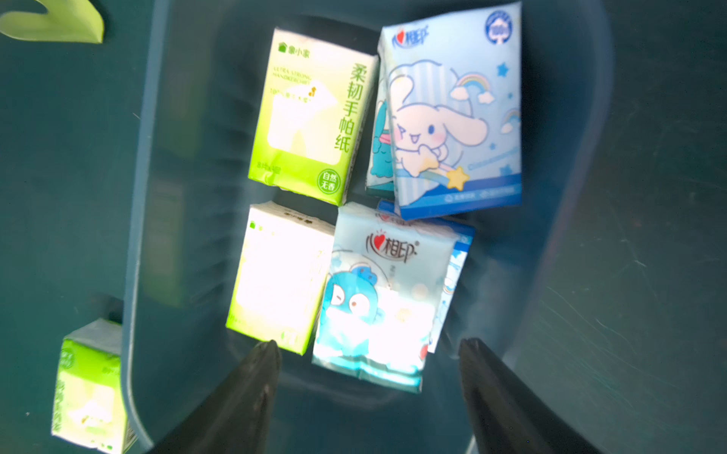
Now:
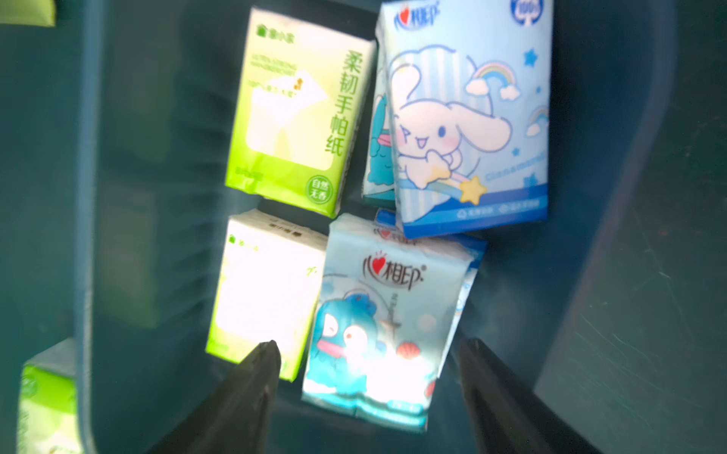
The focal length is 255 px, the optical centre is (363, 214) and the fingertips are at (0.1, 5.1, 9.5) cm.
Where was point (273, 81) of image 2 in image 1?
[291, 89]
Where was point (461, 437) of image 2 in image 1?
[454, 409]
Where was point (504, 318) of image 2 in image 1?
[489, 294]
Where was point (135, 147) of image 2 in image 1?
[176, 144]
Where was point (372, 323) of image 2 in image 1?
[373, 291]
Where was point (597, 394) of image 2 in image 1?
[582, 376]
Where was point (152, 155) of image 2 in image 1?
[187, 151]
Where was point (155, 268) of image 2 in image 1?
[183, 250]
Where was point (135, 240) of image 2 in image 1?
[168, 225]
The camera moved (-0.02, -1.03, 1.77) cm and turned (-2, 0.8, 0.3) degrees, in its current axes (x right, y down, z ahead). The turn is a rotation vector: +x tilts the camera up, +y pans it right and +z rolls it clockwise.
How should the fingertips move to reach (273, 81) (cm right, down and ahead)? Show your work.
In image 1: (291, 89)
Lens distortion: small, but non-square pixels can throw off triangulation
Depth ≈ 10.8 cm
Right of the camera ≈ -3.8 cm
Down from the camera ≈ -5.3 cm
Offset = (right, down, depth) - fingertips = (-3.8, -5.3, 10.8) - (0.1, 5.1, 9.5) = (-3.9, -10.4, 1.3) cm
Between the fingers? no
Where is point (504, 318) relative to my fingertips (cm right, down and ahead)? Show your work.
In image 1: (489, 294)
Lens distortion: small
With the camera's turn undone = (489, 294) rotated by (2, -0.8, -0.3) degrees = (484, 283)
Shift in y = 283 - 318 = -35 px
Pixels from centre = 283 - 214 = 69 px
Depth = (focal length · move down - pixels from centre · move ahead) / shift = (255 · (-1.03) - 69 · 1.77) / (-35) = (-262.65 - 122.13) / (-35) = -384.78 / (-35) = 11.0 cm
Right of the camera ≈ 6.1 cm
Down from the camera ≈ 4.2 cm
Offset = (right, down, depth) - fingertips = (6.1, 4.2, 11.0) - (0.1, 5.1, 9.5) = (6.0, -0.9, 1.5) cm
Between the fingers? no
